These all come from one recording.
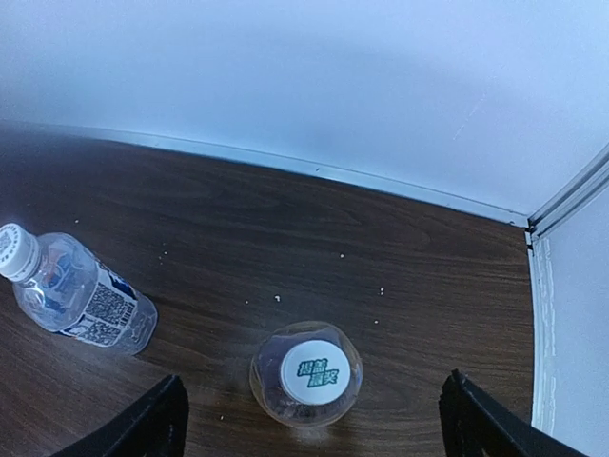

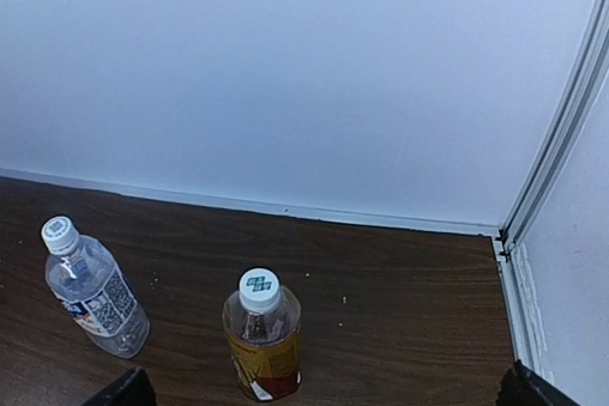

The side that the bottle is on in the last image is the left.
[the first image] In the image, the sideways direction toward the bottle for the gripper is left.
